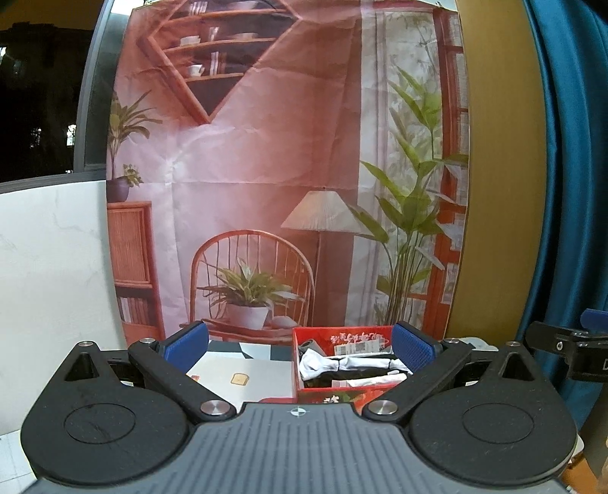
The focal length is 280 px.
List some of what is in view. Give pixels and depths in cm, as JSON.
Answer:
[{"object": "pale patterned mat", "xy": [243, 374], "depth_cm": 65.3}]

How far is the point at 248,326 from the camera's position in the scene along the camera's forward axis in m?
0.941

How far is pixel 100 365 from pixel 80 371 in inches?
0.54

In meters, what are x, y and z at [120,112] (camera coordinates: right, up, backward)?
(-0.703, 0.534, -0.805)

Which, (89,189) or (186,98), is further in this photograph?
(89,189)

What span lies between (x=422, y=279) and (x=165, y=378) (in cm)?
94.0

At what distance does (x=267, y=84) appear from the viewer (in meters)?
0.775

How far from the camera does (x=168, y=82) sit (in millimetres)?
781

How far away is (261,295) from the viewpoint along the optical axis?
3.008 ft

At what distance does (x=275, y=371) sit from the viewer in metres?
0.678

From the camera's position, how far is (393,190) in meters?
0.834

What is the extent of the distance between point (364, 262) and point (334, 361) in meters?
0.396

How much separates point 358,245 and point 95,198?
1115mm

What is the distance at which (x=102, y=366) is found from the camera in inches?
2.57

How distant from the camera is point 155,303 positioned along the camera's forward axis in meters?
0.938

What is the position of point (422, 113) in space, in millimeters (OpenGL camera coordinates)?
(391, 454, -777)

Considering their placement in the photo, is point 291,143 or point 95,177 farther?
point 95,177

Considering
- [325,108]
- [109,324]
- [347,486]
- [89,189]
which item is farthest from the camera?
[109,324]
